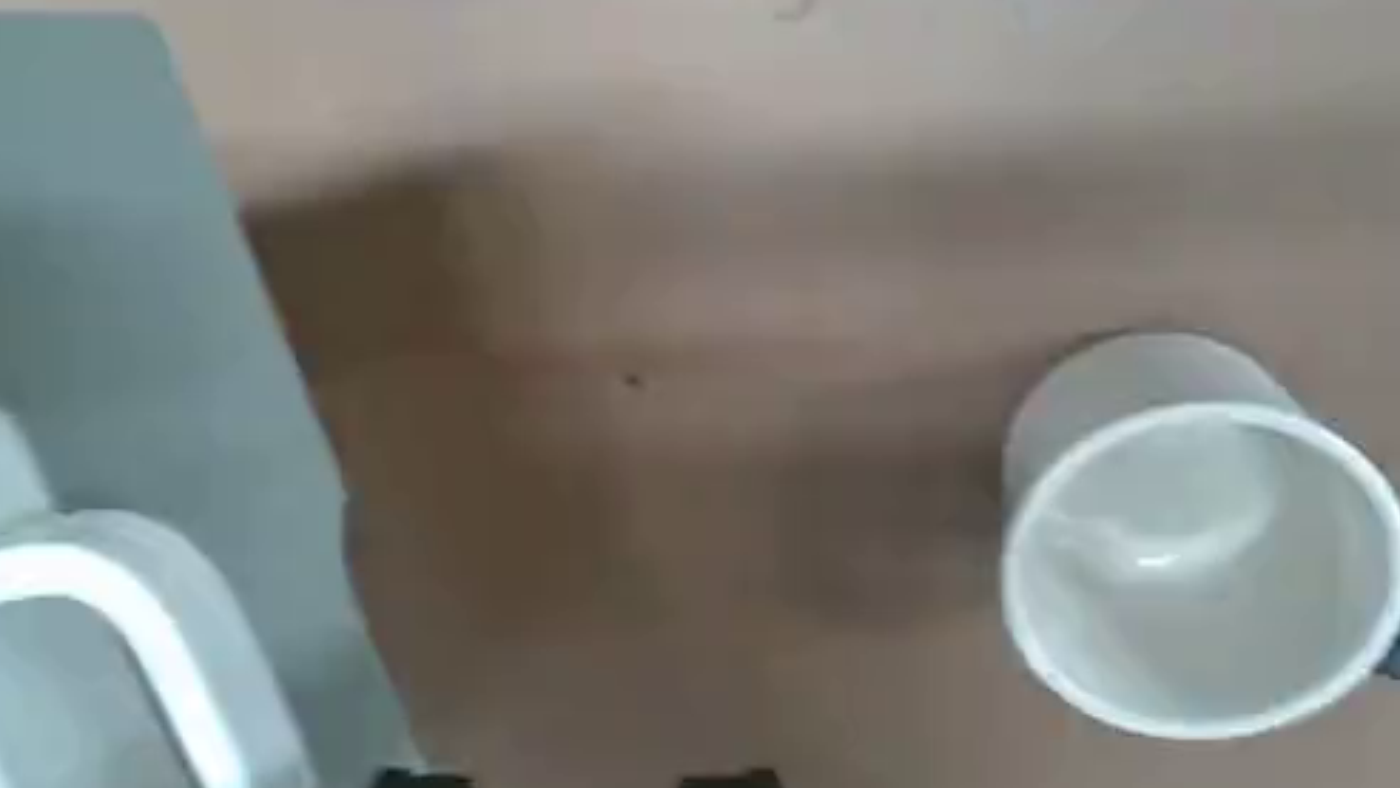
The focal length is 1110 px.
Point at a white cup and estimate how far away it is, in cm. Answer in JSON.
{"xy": [1210, 556], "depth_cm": 35.2}
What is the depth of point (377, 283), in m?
0.40
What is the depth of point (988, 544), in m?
0.38
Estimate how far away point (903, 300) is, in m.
0.35
